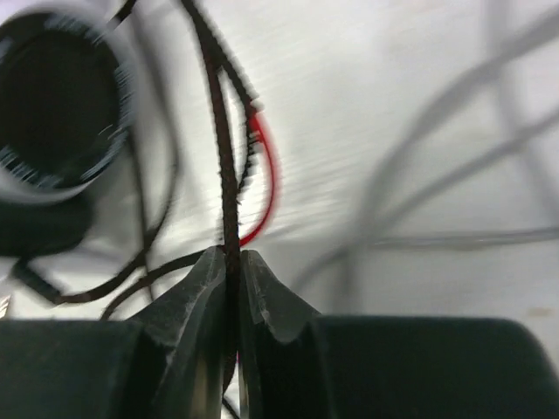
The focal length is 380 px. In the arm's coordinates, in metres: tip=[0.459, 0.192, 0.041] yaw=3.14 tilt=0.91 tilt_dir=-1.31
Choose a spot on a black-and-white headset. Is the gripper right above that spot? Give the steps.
Black-and-white headset: at (3, 106)
Where the gripper would land: (252, 247)
Offset right in the image ≈ -0.061 m
Offset up in the image ≈ 0.051 m
Image right, in the arm's axes = (cos(yaw), sin(yaw)) = (cos(3.14), sin(3.14)) = (-1.000, 0.002)
Image up, in the arm's axes = (-sin(yaw), cos(yaw)) = (-0.002, -1.000)
Move = offset right * image right + offset up * image up = -0.061 * (-1.000, 0.002) + 0.051 * (-0.002, -1.000) = (0.061, -0.051) m
New position = tip + move = (0.459, 0.192) + (0.061, -0.051) = (0.520, 0.141) m
Distance to move = sqrt(0.061^2 + (-0.051)^2) = 0.080 m
Lined up (within 0.02 m)? 0.080 >= 0.02, so no
